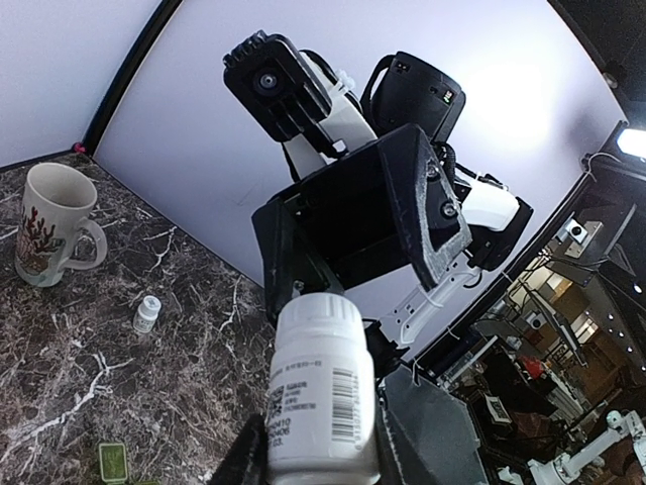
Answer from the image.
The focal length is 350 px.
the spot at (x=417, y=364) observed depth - 0.879 metres
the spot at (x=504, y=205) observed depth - 0.402 metres
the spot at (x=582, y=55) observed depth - 0.572 metres
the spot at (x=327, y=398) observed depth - 0.081 metres
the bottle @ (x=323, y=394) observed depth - 0.082 metres
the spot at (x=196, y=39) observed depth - 0.633 metres
